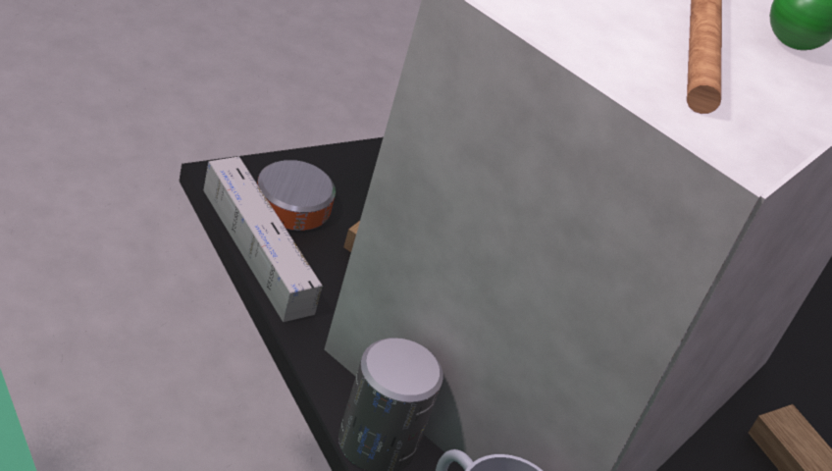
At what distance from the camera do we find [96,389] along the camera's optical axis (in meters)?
2.092

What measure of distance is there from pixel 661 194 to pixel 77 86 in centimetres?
195.3

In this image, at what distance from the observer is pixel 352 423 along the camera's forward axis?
115.0cm

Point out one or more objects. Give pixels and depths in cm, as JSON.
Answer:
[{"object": "can", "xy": [297, 193], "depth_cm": 138.2}]

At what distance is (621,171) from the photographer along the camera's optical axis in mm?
946

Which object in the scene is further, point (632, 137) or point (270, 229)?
point (270, 229)

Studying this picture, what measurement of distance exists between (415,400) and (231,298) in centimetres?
125.1

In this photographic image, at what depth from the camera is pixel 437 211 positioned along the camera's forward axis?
42.92 inches

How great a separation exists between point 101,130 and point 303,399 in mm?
1481

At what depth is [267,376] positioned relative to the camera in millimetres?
2198

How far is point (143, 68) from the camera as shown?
2.754 m

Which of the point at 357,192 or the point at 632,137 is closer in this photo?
the point at 632,137

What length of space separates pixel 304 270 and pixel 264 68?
1.640 metres

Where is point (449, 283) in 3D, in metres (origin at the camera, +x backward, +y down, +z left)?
(-1.115, 0.041, -0.029)

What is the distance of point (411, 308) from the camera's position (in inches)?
45.72

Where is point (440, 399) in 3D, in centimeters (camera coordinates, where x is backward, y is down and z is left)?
(-118.6, 15.2, -2.2)

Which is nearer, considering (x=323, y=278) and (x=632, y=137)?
(x=632, y=137)

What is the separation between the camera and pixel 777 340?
4.508 feet
